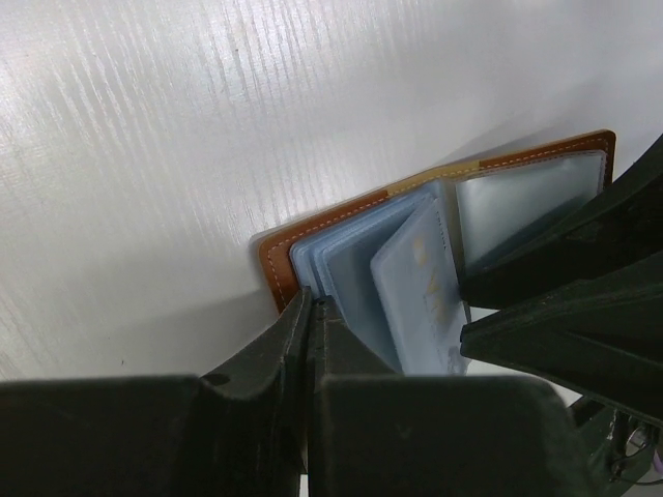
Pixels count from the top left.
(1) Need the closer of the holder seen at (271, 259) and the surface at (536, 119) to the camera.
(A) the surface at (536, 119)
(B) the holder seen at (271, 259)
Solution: (B) the holder seen at (271, 259)
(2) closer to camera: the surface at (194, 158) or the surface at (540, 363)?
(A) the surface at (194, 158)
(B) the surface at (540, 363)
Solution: (A) the surface at (194, 158)
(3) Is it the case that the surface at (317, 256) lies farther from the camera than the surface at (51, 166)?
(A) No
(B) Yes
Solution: (B) Yes
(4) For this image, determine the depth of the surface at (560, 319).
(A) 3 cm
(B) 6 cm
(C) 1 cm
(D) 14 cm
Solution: (D) 14 cm
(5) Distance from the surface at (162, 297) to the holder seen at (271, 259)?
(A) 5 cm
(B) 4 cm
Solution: (B) 4 cm
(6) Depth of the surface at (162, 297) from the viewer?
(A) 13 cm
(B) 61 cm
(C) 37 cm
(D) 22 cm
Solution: (A) 13 cm
